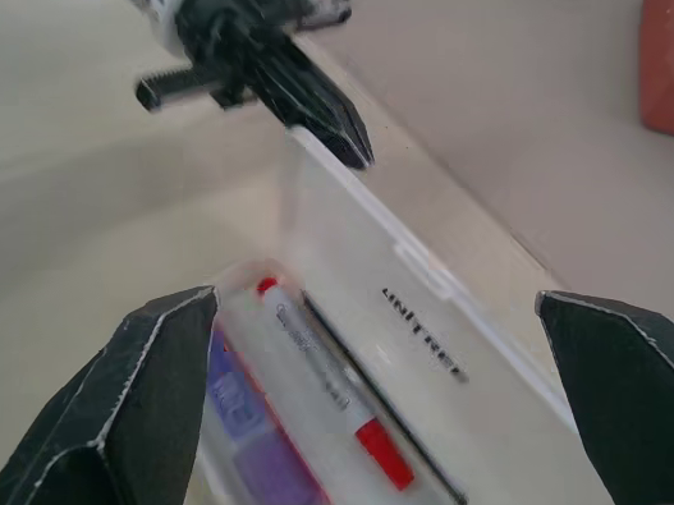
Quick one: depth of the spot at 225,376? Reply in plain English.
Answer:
25.2 cm from the camera.
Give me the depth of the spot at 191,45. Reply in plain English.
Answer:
That's 24.8 cm.
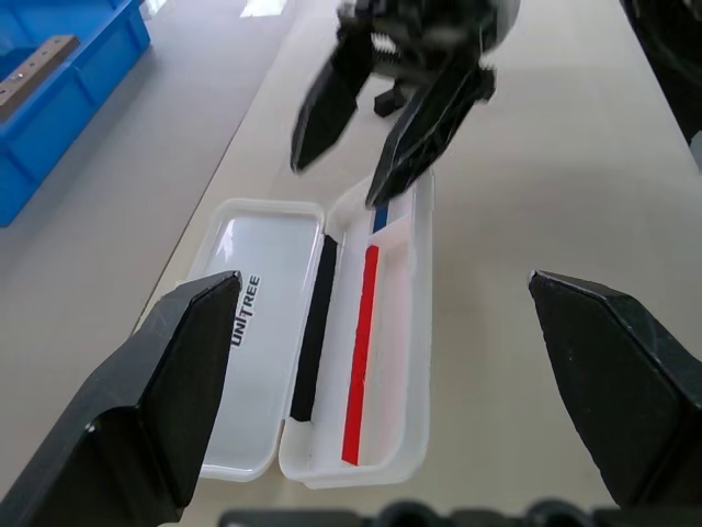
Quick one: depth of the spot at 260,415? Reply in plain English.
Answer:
24.0 cm from the camera.
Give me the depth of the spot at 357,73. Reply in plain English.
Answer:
That's 22.7 cm.
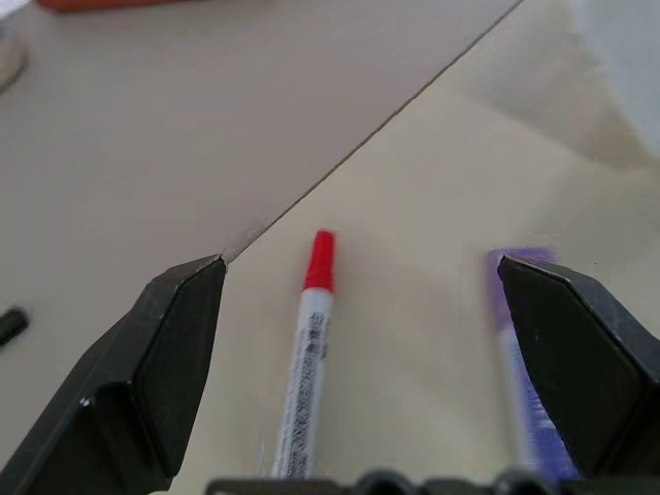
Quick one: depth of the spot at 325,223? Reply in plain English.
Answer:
19.7 cm from the camera.
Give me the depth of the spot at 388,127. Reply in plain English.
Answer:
That's 22.2 cm.
